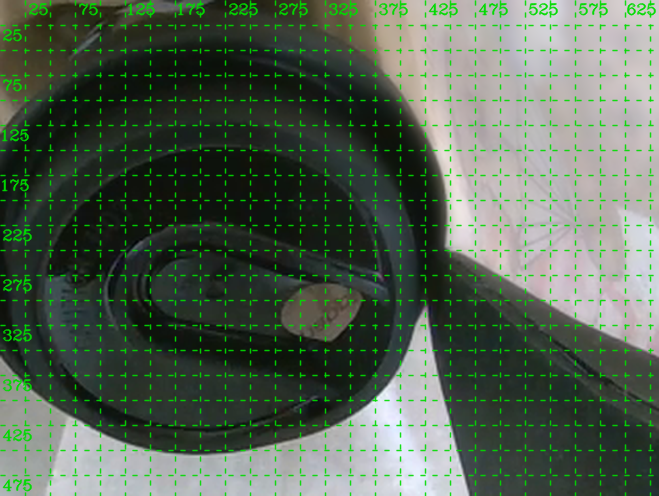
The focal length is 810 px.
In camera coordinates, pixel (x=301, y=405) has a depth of 15 centimeters.
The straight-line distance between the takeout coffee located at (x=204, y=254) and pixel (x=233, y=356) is 2 centimeters.
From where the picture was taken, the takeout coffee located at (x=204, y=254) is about 13 centimeters away.
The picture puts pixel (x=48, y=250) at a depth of 13 centimeters.
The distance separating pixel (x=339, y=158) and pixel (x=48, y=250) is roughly 5 centimeters.
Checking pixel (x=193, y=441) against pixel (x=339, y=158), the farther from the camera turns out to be pixel (x=193, y=441).
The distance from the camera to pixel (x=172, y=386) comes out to 15 centimeters.
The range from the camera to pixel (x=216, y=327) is 15 centimeters.
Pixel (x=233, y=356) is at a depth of 15 centimeters.
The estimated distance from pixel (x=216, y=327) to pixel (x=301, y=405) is 2 centimeters.
